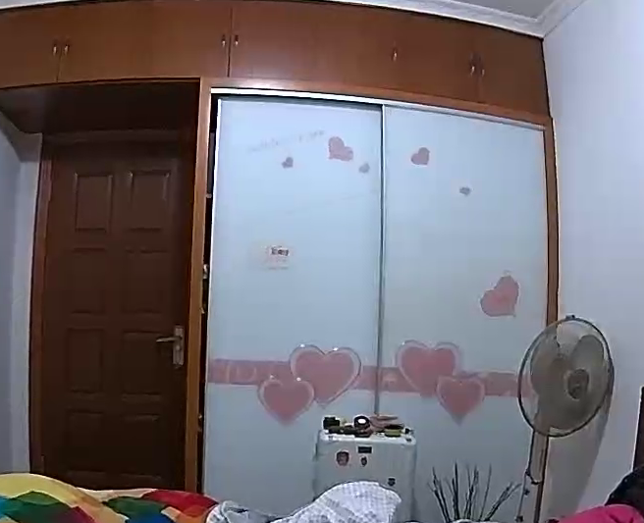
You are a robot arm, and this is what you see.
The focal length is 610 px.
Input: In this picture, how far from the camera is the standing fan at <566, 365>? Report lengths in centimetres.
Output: 196.4 cm
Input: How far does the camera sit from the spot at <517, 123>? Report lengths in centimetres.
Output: 263.3 cm
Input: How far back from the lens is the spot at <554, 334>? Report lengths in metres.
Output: 1.991 m
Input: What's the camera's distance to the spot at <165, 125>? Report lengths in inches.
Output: 116.6 in
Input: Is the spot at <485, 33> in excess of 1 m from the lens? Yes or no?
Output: yes
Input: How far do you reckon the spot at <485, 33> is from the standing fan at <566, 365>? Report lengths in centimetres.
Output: 159.2 cm
